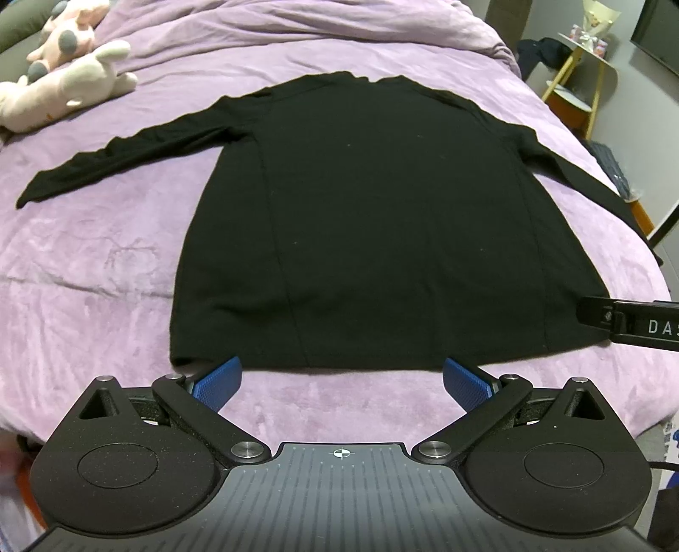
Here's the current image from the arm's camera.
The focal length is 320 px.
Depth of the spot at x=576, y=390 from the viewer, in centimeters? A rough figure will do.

7

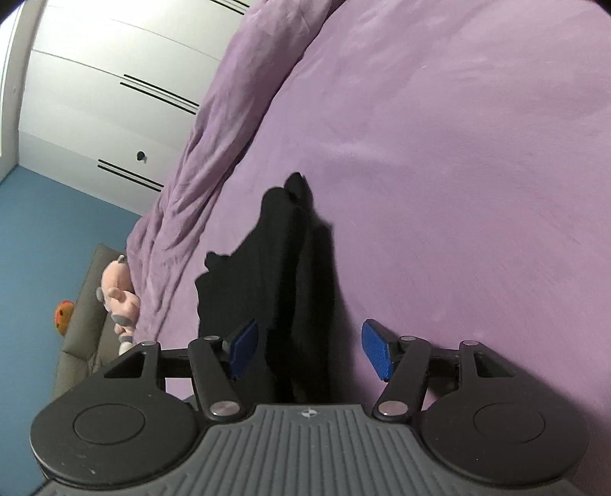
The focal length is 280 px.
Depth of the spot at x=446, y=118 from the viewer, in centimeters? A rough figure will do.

13

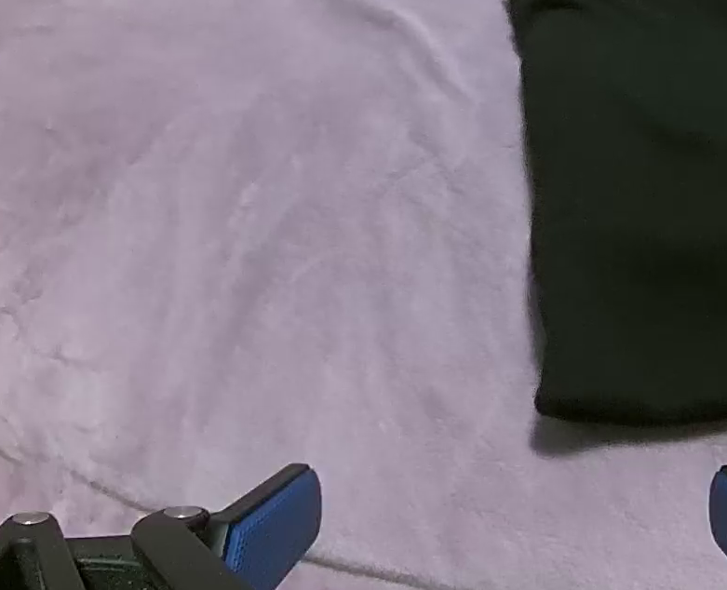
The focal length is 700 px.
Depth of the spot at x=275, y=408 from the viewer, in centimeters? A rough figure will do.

25

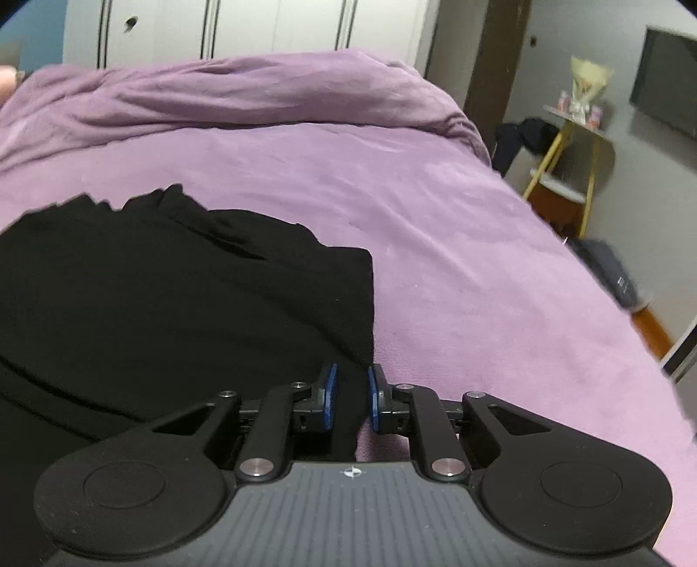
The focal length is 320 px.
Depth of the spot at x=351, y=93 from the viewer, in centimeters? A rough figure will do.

58

